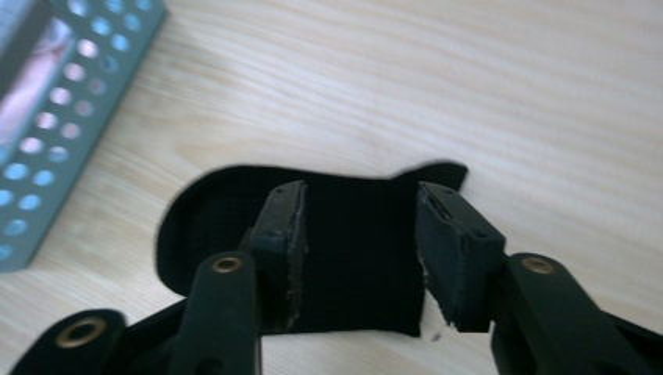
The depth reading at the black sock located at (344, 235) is 19 cm.
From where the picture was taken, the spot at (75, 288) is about 20 cm away.
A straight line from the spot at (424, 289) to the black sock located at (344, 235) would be 5 cm long.
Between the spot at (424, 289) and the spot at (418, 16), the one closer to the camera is the spot at (424, 289).
